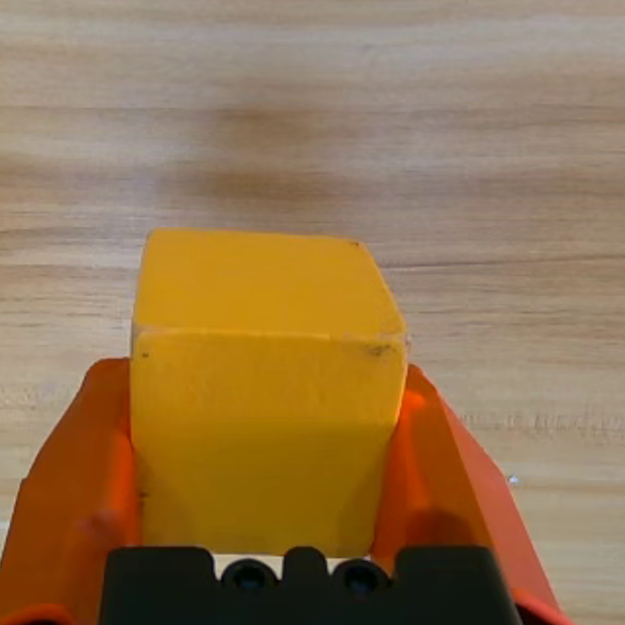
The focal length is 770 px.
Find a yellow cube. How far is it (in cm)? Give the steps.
Pixel: (267, 339)
Edges: (131, 387), (398, 399)
Size in the image = √((398 − 131)² + (399 − 387)²) = 267 px
True size ≈ 4.0 cm
Distance = focal length × true size / size in the image = 770 × 4.0 / 267 = 11.5 cm
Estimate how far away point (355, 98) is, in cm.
20.6
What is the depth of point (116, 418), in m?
0.122
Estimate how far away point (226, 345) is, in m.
0.111
